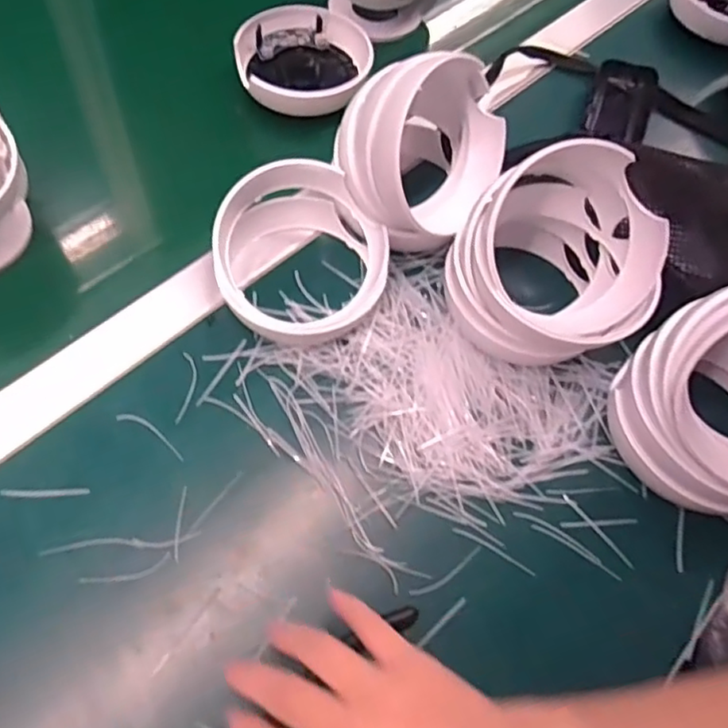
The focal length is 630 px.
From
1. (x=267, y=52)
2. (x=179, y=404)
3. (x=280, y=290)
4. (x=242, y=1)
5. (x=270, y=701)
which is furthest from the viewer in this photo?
(x=242, y=1)

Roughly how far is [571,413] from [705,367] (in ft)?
0.36

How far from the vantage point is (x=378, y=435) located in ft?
1.33

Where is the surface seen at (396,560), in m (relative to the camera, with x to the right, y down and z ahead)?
(0.017, 0.113, 0.375)

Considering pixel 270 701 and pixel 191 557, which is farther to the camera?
pixel 191 557

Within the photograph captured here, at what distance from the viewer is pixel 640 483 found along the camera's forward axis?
1.372ft

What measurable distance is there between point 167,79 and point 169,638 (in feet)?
1.98

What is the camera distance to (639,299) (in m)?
0.41

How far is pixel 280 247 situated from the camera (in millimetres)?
472

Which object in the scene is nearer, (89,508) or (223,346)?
(89,508)

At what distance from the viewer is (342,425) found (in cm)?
40.6

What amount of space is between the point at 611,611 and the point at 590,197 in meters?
0.26

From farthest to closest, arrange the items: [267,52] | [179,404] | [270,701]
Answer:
1. [267,52]
2. [179,404]
3. [270,701]

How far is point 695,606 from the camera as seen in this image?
1.283 ft

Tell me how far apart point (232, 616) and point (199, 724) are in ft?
0.17

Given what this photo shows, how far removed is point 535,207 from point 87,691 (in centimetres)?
39.8

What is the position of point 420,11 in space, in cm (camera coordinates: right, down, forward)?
(5.5, -35.6, 61.4)

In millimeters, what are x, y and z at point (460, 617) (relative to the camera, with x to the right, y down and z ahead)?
(52, 140, 366)

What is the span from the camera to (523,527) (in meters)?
0.40

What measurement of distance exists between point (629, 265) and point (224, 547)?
314 mm

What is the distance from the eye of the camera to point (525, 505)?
40.1 centimetres

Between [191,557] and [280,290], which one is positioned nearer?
[191,557]

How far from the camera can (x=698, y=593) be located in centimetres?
39.4
